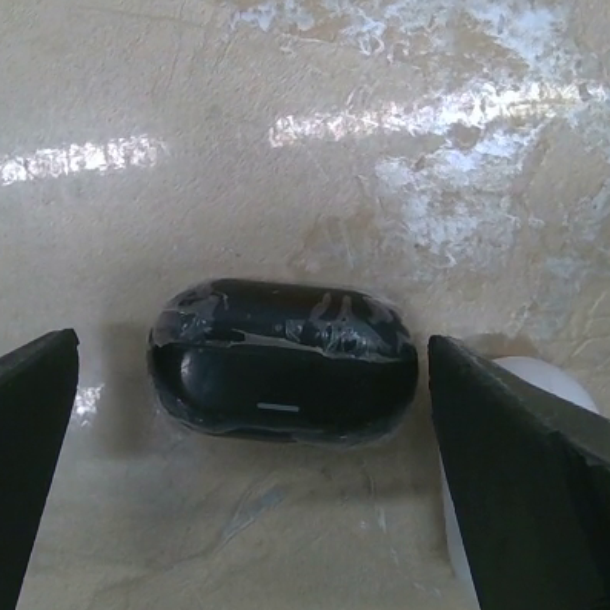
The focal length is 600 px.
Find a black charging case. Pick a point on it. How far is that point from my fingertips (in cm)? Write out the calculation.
Where the fingertips would meet: pixel (250, 349), depth ≈ 14.8 cm
Black charging case: pixel (285, 378), depth ≈ 13.9 cm
Forward = object depth − fingertip depth = 13.9 − 14.8 = -0.9 cm
Right of the fingertips ≈ 0.9 cm
Down from the fingertips ≈ 0.5 cm
Total distance = √(forward² + right² + down²) = √((-0.9)² + 0.9² + 0.5²) = 1.4 cm
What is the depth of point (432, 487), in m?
0.166
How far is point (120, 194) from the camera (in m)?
0.163
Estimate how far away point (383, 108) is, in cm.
15.9
